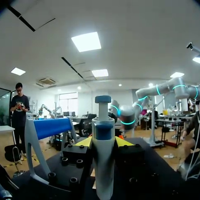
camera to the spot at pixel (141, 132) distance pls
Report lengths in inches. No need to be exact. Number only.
151
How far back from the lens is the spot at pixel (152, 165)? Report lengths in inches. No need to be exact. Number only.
12
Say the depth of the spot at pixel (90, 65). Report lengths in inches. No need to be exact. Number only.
115
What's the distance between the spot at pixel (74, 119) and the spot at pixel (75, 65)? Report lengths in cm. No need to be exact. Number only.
366
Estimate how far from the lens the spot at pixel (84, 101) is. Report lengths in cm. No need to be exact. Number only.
585
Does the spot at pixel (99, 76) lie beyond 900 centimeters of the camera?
No.
